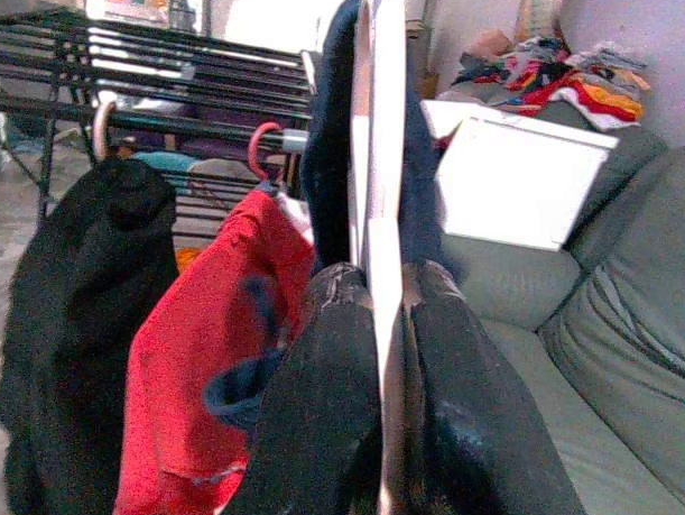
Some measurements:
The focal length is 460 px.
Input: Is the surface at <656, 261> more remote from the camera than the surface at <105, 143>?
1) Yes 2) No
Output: 1) Yes
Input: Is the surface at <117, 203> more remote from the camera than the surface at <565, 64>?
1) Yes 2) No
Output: 2) No
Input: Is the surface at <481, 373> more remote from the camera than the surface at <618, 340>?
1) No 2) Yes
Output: 1) No
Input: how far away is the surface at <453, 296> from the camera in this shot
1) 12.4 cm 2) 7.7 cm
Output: 2) 7.7 cm
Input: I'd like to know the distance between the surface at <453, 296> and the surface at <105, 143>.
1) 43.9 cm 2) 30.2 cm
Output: 1) 43.9 cm
